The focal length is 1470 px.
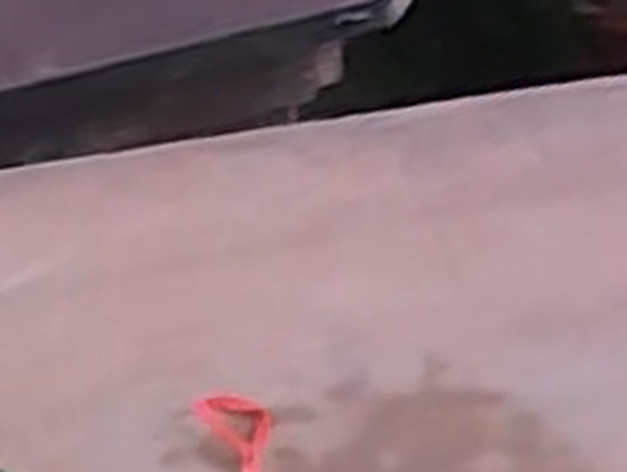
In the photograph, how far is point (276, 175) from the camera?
21.71 inches

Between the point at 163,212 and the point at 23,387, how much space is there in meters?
0.088

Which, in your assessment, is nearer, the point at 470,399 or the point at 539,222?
the point at 470,399

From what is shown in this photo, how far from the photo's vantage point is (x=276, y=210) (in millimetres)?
541

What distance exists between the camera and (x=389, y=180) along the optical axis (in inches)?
21.65

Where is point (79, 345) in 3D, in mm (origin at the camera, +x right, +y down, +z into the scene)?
(-80, 38, 502)

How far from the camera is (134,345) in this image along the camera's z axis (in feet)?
1.641

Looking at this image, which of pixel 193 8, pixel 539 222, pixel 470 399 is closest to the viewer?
pixel 470 399

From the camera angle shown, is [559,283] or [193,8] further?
[193,8]

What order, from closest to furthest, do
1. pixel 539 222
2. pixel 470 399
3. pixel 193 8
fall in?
1. pixel 470 399
2. pixel 539 222
3. pixel 193 8

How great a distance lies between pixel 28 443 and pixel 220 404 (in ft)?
0.210

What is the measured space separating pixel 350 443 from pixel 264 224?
0.102m

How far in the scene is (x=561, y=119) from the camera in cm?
56.9

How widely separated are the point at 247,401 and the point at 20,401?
77 millimetres

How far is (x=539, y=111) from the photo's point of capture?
1.883 feet

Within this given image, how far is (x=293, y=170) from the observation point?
1.817 feet

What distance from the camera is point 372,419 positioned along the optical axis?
477mm

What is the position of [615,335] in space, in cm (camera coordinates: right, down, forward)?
(10.2, 3.4, 49.4)

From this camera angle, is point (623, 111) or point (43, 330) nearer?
point (43, 330)

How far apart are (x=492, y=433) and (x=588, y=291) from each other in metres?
0.069

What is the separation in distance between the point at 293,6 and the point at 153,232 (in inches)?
4.91

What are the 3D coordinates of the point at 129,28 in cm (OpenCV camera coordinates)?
(-7.4, -8.3, 59.0)

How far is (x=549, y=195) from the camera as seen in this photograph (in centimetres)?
54.1
